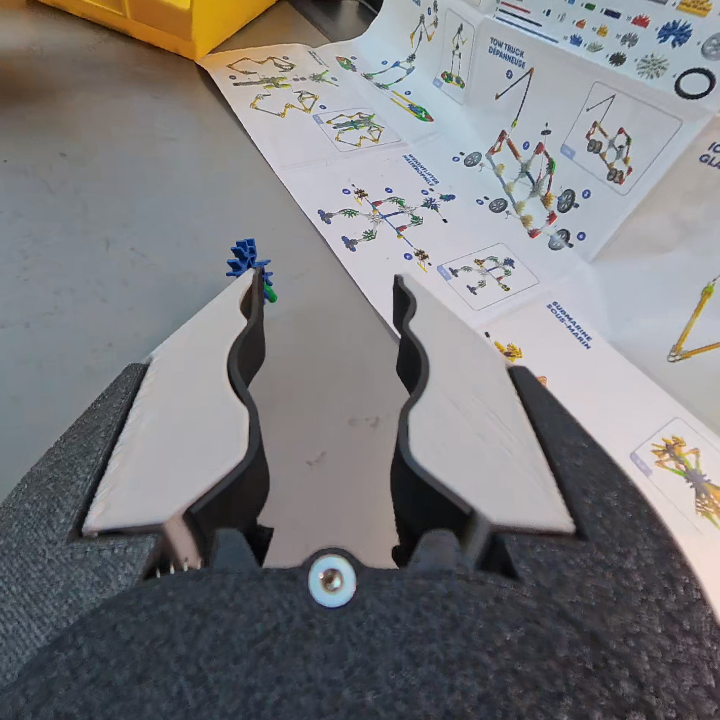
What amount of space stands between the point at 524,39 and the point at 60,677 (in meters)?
0.405

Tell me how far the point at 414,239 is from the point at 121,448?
275 mm

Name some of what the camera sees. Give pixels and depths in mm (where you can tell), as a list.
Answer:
- grey table (29,228): 229 mm
- green rod (271,294)
- large white instruction sheet (529,159): 336 mm

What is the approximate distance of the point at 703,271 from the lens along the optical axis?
0.267m

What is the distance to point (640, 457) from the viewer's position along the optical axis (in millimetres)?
263

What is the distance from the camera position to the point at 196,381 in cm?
8.7

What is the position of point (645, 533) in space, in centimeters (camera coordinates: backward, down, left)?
(-6.8, 2.5, -4.2)

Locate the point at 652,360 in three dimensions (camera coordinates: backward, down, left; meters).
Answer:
(-0.290, -0.003, -0.193)

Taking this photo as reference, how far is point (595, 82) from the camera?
27.4cm

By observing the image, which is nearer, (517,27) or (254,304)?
(254,304)

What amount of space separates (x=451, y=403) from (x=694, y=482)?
0.834ft

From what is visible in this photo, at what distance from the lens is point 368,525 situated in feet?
0.670

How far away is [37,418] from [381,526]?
0.171 meters

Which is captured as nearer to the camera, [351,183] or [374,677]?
[374,677]

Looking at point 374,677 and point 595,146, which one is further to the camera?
point 595,146

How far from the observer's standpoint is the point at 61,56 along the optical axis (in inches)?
12.31

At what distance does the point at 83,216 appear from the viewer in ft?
0.798

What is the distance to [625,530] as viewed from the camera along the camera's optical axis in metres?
0.068
